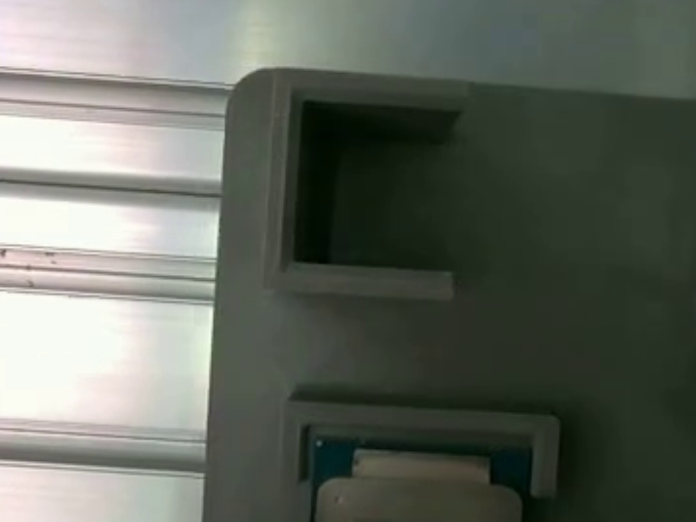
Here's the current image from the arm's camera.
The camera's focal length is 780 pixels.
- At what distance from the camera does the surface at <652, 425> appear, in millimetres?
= 171
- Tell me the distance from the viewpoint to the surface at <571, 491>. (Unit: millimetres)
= 171
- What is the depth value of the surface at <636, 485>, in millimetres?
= 171
